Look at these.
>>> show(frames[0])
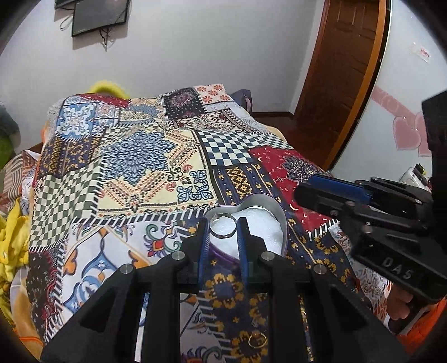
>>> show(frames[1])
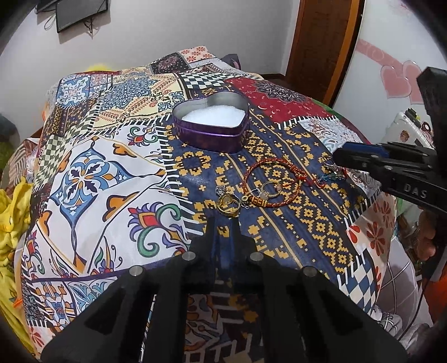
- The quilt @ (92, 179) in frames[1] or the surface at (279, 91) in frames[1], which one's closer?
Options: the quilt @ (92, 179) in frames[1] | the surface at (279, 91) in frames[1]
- the quilt @ (92, 179) in frames[1]
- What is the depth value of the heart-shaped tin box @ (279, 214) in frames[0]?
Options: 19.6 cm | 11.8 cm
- 19.6 cm
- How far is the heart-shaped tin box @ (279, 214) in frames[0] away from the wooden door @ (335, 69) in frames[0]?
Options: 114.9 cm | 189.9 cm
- 189.9 cm
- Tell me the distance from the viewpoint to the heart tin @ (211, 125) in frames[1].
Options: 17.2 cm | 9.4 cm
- 17.2 cm
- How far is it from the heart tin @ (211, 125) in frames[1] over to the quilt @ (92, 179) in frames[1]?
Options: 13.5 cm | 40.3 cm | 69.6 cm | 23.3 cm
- 13.5 cm
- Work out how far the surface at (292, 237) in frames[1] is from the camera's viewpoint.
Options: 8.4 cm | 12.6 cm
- 12.6 cm
